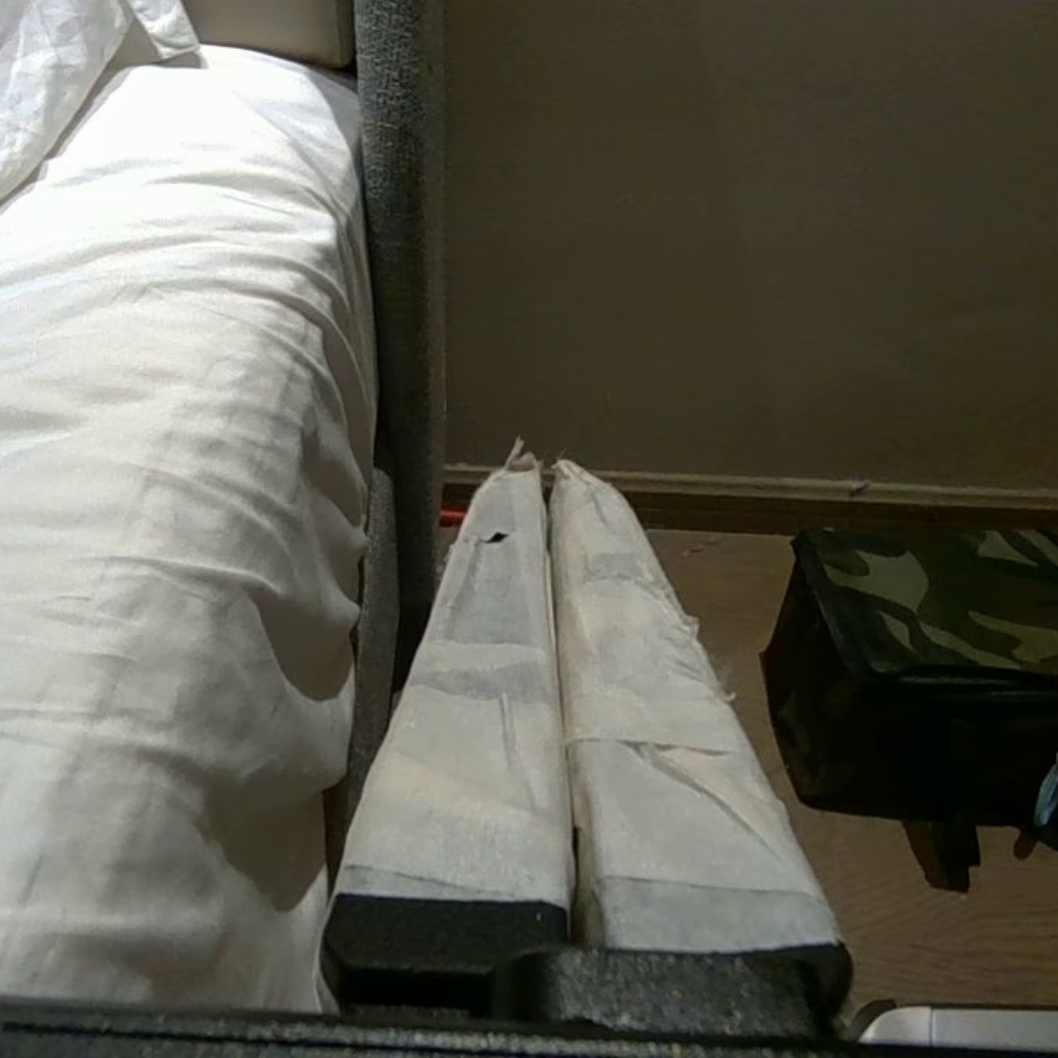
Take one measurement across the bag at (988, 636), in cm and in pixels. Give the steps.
Real size ≈ 26.6 cm
Edge pixels: (988, 531), (988, 823)
Apparent size = 823 - 531 = 292 px
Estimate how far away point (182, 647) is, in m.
0.31
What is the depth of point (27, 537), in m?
0.31
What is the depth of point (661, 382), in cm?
102.1
